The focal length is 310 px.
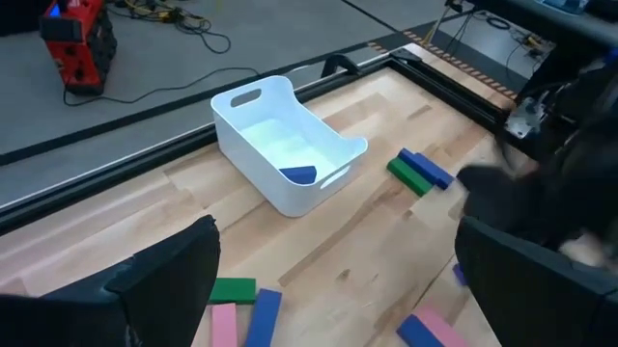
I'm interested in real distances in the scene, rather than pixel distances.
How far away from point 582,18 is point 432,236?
2.675ft

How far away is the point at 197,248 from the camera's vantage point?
0.282 ft

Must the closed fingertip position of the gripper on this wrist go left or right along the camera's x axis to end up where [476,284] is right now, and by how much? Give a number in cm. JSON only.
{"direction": "right", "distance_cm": 4.0}

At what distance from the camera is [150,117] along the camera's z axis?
1676mm

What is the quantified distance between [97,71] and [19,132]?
1.475ft

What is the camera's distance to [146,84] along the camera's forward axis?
6.064 ft

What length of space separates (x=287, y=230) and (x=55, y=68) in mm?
2107

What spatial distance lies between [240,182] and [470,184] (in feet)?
0.97

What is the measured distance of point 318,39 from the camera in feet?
8.65

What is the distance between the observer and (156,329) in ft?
0.23

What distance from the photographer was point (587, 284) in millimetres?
62

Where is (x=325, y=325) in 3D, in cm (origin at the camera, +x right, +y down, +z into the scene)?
(1.5, 16.2, 33.8)

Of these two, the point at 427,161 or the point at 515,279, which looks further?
the point at 427,161

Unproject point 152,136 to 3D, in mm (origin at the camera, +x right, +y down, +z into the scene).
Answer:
(-813, -204, 1584)

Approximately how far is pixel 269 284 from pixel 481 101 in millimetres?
610

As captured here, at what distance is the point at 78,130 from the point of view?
152.0 centimetres

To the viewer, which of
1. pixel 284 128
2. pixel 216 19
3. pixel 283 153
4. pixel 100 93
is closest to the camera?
pixel 283 153

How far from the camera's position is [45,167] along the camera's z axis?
1.35 meters

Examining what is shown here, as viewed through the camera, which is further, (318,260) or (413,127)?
(413,127)

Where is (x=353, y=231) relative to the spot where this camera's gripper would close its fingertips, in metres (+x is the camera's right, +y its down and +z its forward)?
(0.047, 0.056, 0.315)

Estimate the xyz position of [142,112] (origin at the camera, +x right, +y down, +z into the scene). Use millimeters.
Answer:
(-919, -349, 1688)

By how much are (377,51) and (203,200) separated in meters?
2.60

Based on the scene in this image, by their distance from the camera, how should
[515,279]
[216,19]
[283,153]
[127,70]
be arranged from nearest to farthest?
[515,279], [283,153], [127,70], [216,19]

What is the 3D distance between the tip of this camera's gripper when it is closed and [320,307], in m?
0.27

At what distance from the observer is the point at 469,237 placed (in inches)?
3.81

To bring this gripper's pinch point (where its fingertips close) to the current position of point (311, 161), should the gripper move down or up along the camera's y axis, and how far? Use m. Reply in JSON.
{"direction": "up", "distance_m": 0.042}
